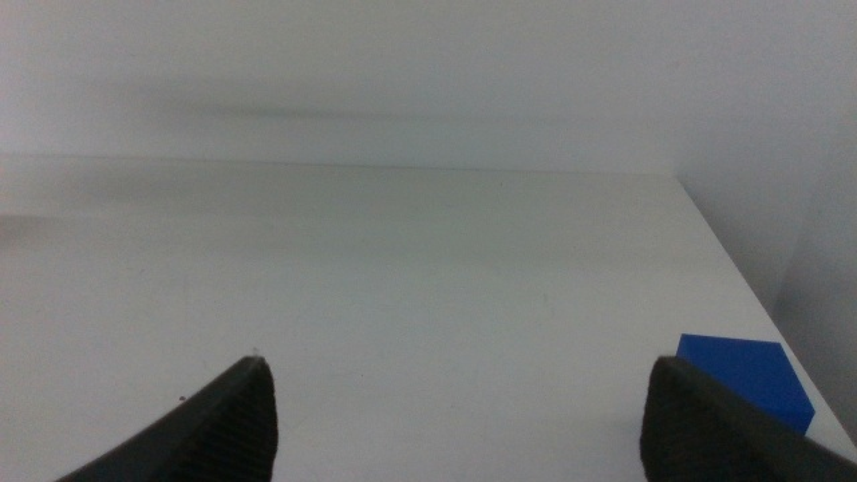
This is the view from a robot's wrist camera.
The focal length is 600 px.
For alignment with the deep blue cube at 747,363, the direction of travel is right.
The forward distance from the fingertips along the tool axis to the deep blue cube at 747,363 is 15.3cm.
